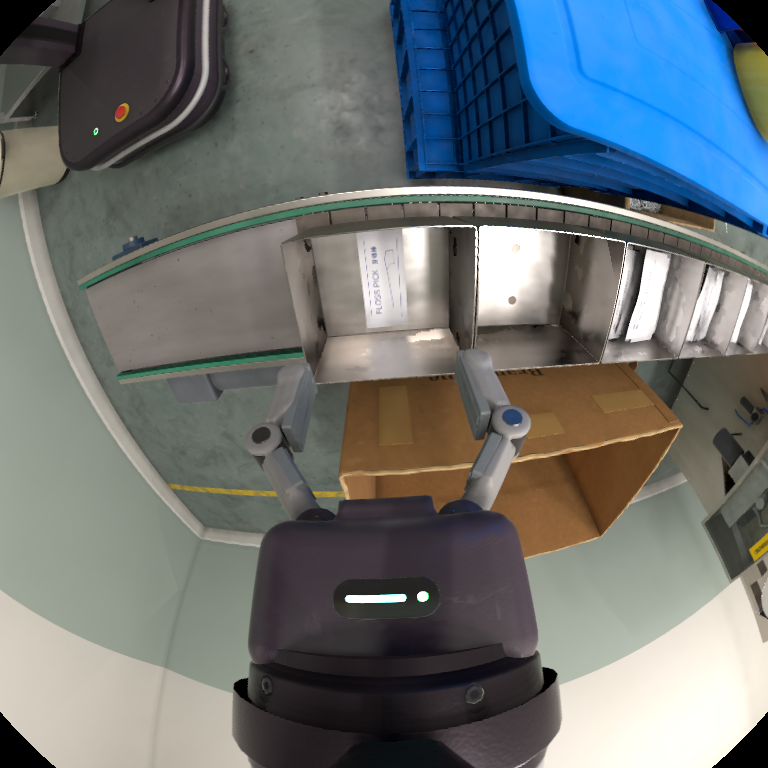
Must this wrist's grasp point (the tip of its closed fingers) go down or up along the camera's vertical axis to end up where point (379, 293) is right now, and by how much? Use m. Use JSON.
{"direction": "up", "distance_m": 0.098}

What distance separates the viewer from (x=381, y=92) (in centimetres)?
53.1

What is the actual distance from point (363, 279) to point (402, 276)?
1.69 inches

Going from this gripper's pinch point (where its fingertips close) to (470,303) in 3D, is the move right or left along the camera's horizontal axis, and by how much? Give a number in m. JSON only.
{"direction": "right", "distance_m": 0.074}

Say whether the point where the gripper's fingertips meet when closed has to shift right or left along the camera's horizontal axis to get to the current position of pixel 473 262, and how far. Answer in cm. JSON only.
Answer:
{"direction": "right", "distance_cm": 7.1}

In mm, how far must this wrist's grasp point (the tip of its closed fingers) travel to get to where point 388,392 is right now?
407

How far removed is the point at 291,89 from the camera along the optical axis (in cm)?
51.0

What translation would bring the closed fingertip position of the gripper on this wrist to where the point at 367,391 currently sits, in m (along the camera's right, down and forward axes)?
(-0.029, 0.016, 0.415)

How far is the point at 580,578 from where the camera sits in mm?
1276

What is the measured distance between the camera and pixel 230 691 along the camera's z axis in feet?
2.843

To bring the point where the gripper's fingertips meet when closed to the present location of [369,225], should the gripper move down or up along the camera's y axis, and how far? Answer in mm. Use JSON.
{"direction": "up", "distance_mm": 131}

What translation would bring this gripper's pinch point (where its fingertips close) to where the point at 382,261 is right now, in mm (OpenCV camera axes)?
(-2, -128, 187)

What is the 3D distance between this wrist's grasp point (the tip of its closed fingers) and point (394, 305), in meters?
0.234

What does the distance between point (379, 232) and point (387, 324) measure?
10.8cm

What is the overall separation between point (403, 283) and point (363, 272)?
4.6 cm

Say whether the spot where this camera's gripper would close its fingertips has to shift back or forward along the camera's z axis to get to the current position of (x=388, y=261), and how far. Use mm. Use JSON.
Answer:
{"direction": "forward", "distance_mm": 188}

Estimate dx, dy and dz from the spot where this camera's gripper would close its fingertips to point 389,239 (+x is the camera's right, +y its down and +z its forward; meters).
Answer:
(0.006, -0.148, 0.174)

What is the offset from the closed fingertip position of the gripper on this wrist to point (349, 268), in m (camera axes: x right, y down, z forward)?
(-0.038, -0.123, 0.194)

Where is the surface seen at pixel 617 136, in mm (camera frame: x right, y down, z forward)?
(154, -163, 109)

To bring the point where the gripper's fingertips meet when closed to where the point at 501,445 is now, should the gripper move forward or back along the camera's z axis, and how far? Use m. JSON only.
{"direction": "back", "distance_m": 0.038}
